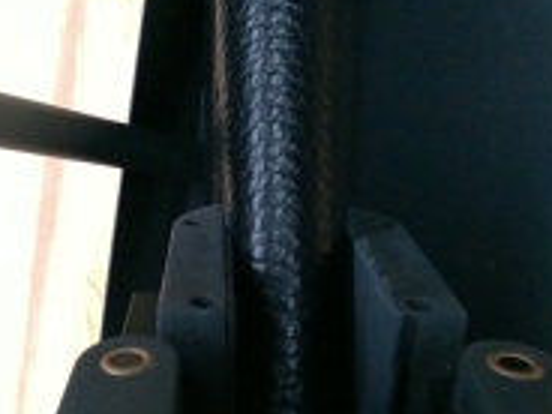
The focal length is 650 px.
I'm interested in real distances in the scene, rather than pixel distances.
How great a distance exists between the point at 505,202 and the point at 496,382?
9.7 cm

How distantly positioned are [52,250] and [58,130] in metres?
0.116

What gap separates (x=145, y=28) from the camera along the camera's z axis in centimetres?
18.2

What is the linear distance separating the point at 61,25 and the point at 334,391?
207 mm

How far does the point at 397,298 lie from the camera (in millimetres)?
80

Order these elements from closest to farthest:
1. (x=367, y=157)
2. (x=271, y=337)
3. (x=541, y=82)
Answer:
(x=271, y=337)
(x=541, y=82)
(x=367, y=157)

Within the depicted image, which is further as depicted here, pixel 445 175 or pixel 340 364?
pixel 445 175

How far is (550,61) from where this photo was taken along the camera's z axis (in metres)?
0.156

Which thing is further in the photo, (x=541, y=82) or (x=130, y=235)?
(x=130, y=235)

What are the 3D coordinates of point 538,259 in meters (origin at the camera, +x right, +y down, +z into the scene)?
(0.060, 0.012, 0.155)

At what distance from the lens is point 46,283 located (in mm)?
247

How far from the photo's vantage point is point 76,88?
24.1 cm

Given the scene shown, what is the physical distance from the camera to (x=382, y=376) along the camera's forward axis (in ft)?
0.267

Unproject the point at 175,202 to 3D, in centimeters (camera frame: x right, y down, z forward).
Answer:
(-3.0, -0.1, 19.2)

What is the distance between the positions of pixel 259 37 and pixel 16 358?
0.684ft

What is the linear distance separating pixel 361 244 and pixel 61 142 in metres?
0.080

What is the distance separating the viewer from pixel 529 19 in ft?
0.523

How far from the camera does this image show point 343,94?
0.099m

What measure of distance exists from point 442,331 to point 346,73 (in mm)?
42

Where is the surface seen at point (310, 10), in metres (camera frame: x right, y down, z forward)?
(0.005, -0.029, 0.097)

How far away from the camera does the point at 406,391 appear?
0.079 meters

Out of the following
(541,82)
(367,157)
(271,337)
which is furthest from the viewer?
(367,157)
